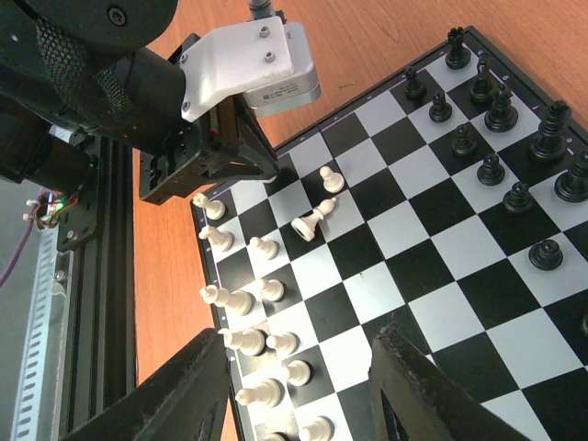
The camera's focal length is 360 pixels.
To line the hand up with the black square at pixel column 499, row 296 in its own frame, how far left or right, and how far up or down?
In the end effector's frame, pointing the fingers straight at the black square at pixel column 499, row 296 calls for a shift of 4.5 inches to the right and 2.2 inches down.

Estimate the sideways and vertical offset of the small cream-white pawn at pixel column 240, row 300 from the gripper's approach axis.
Shift 1.7 inches to the left and 3.9 inches down.

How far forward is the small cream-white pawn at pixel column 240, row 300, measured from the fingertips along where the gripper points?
Approx. 5.6 inches.

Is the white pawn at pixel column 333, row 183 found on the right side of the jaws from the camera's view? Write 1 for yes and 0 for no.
1

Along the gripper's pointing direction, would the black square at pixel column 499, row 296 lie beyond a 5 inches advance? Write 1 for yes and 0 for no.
0

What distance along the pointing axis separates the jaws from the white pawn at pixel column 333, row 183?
7.4 inches or so.

